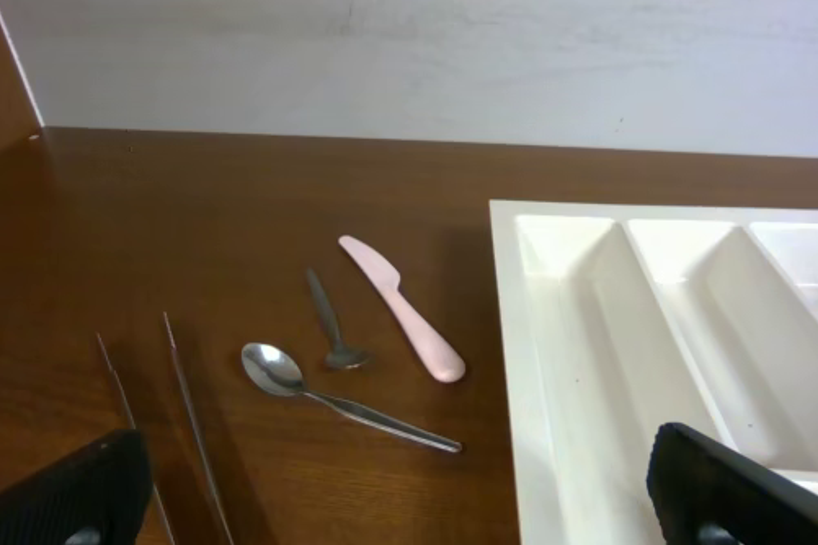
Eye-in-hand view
> How far ahead, along the approach direction, is the thin metal utensil at 124,398 from the gripper fingers?
0.17 m
> What's the forward offset of the tray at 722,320 from the fingertips along the tool axis?
0.24 m
> Along the gripper's pointing direction, how far is the fingertip plane from the spoon at 273,371?
0.19 m
> Give the horizontal offset in the image from the fingertips to the tray.
right by 0.22 m
